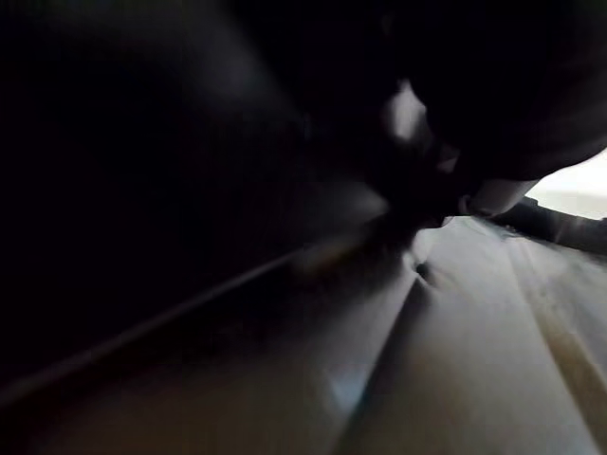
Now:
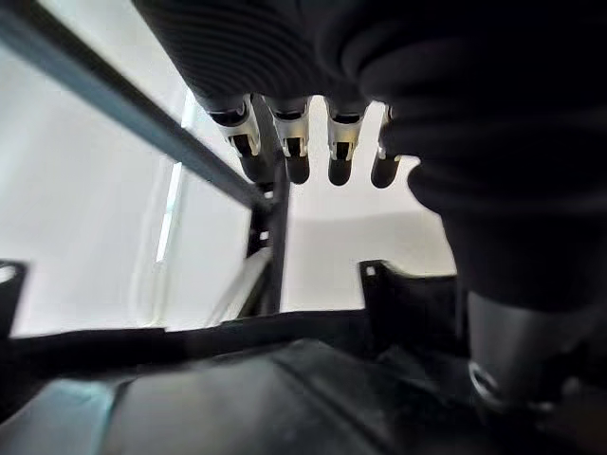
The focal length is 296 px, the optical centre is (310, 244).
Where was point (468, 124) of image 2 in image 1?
on the gripper
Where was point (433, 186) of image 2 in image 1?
on the gripper
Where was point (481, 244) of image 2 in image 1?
on the gripper
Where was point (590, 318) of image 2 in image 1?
on the gripper
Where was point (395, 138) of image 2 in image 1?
on the gripper
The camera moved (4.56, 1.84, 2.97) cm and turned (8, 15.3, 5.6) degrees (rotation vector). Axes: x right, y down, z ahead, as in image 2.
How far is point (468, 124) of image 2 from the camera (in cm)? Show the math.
In image 1: it moves with the camera, so can't triangulate
Estimated depth ≈ 5.1 cm
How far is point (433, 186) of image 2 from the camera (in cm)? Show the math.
In image 1: it moves with the camera, so can't triangulate
Estimated depth ≈ 6.2 cm
